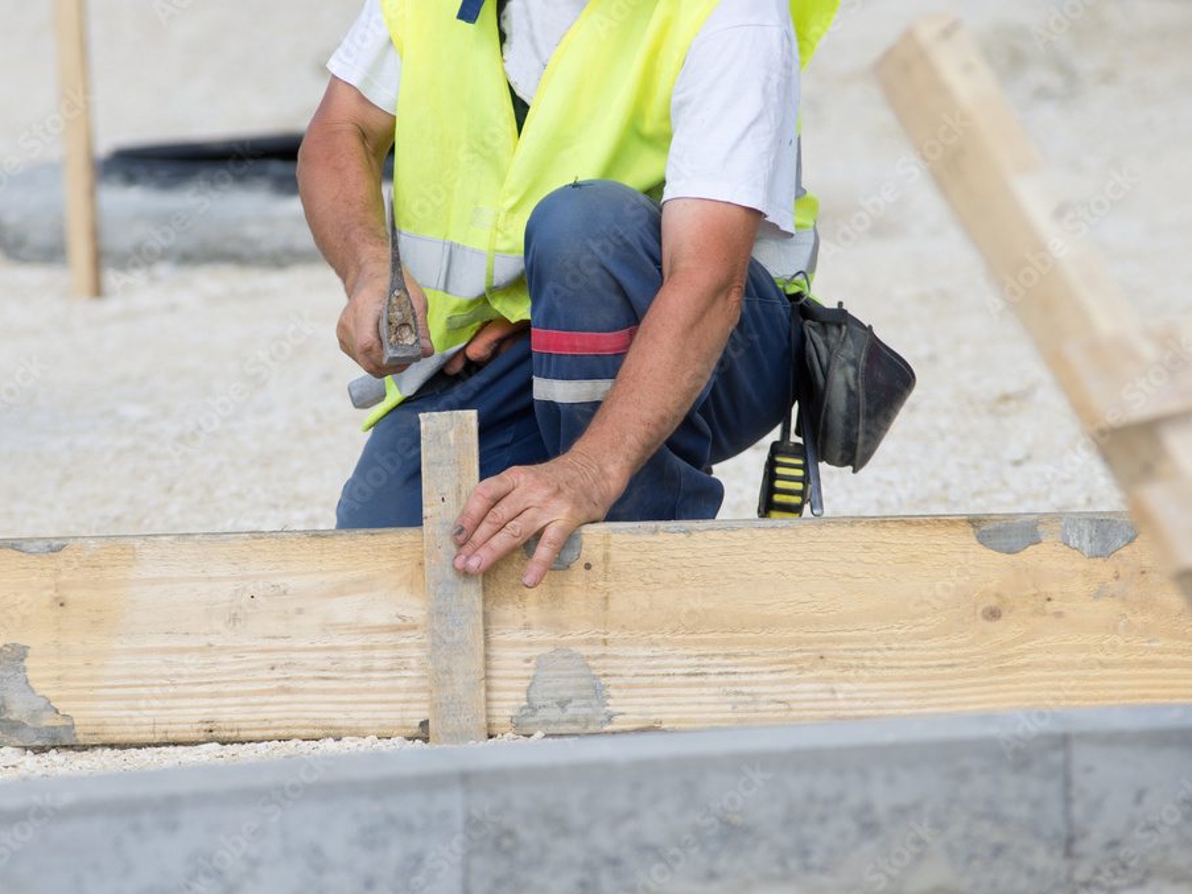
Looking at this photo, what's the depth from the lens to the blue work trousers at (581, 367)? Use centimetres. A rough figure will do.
approximately 197 cm
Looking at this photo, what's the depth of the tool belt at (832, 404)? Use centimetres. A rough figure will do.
approximately 210 cm
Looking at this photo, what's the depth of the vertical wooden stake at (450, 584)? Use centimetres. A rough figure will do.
approximately 180 cm
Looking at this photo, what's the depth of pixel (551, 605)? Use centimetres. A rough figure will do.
approximately 183 cm
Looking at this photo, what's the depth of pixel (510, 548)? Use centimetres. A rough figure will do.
approximately 178 cm
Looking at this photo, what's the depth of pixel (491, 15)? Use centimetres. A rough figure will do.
approximately 210 cm
